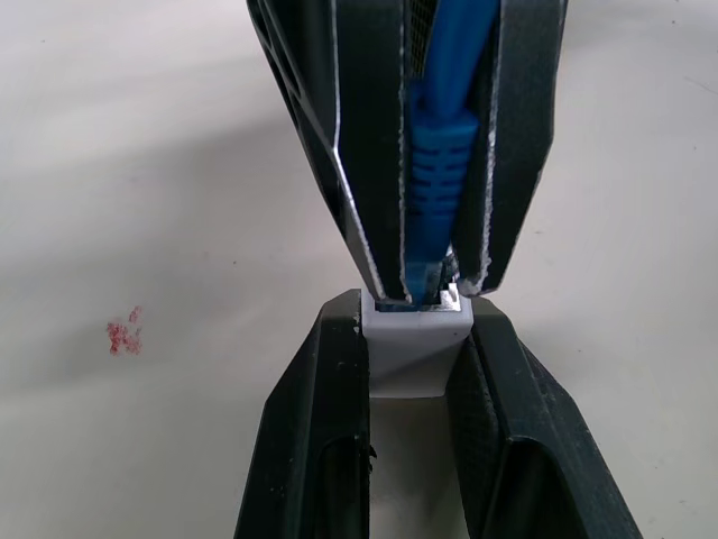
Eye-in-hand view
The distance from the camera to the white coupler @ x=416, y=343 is 7.7cm.
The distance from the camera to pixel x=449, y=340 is 7.7cm.
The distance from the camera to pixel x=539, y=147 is 5.5cm.
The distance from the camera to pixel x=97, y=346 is 10.7cm.
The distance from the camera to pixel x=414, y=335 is 7.5cm.
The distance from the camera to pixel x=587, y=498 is 5.4cm.
